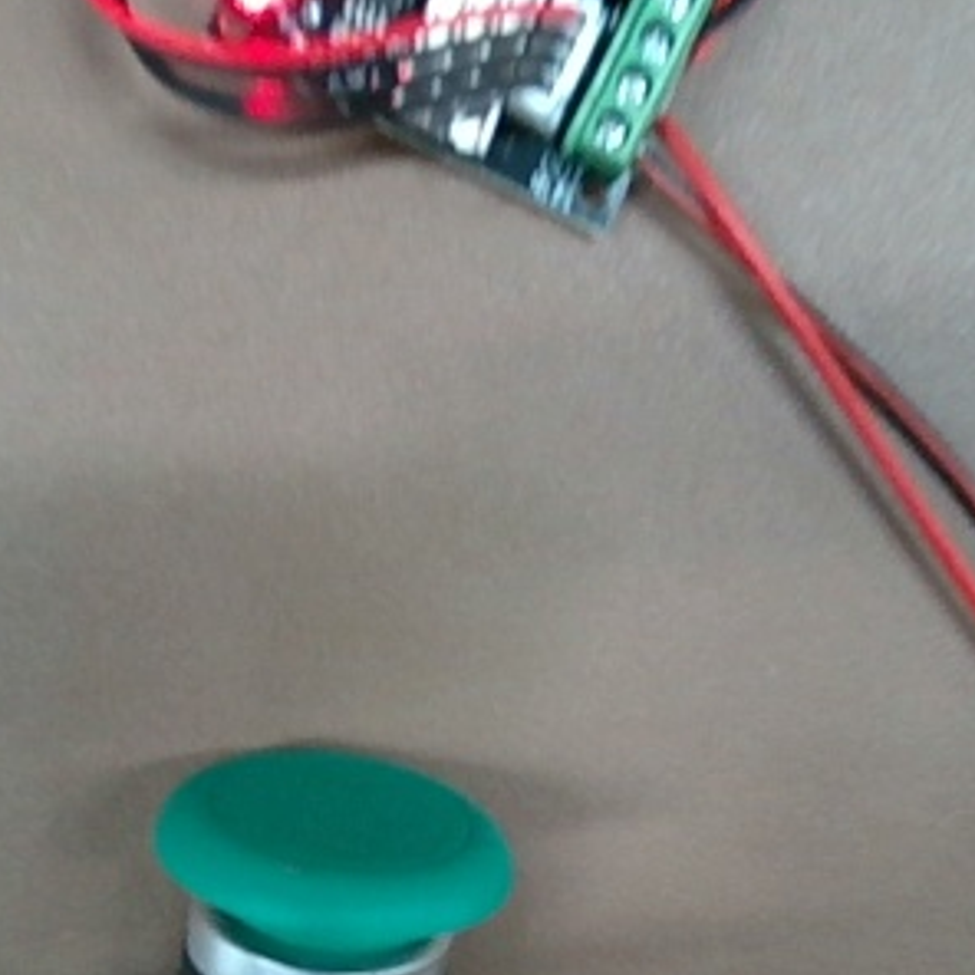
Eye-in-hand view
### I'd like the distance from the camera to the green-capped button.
~13.3 centimetres.

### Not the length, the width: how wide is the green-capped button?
~3.7 centimetres.

